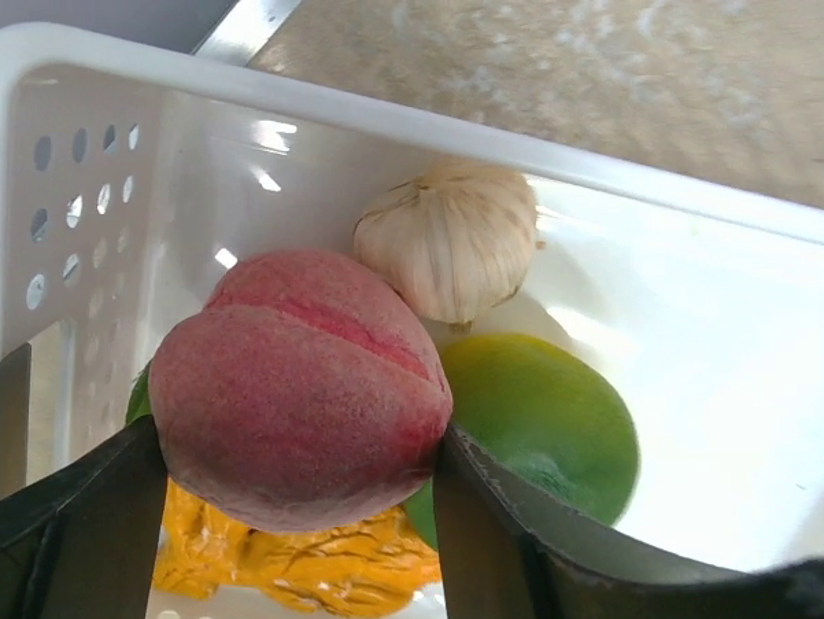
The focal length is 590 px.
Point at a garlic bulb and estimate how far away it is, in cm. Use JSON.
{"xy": [443, 234], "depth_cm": 15.0}
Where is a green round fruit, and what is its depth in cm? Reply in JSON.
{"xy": [540, 408], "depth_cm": 15.6}
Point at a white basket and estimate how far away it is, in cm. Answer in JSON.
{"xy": [723, 294], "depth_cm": 19.6}
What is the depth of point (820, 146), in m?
0.180
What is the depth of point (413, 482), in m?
0.131
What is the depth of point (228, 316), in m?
0.127
